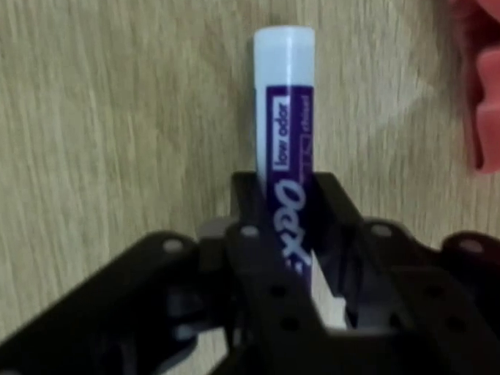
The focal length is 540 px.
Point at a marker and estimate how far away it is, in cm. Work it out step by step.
Position in the image: (282, 42)
Edge pixels: (256, 156), (312, 156)
Size in the image = 312 − 256 = 56 px
Real size ≈ 1.7 cm
Distance = focal length × real size ÷ size in the image = 540 × 1.7 ÷ 56 = 16.4 cm
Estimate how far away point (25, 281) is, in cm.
17.9
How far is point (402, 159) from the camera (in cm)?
18.9
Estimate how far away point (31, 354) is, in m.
0.088
